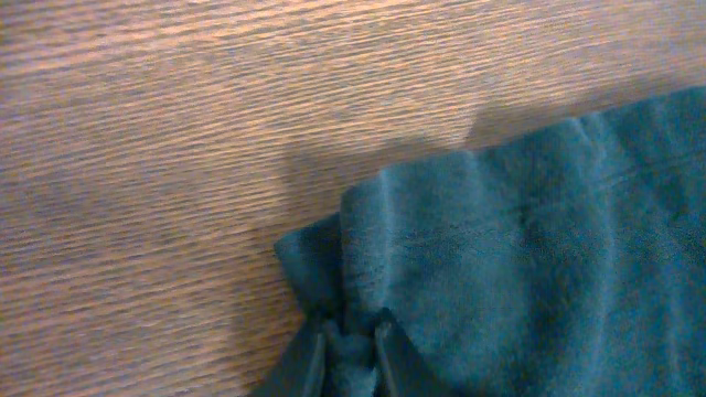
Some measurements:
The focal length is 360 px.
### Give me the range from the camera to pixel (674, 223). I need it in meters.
Maybe 0.116 metres.

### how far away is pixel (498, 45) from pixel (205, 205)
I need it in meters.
Around 0.110 metres, point to point.

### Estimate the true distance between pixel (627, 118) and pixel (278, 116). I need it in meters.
Around 0.114 metres, point to point.

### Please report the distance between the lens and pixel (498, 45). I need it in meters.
I'd say 0.123 metres.

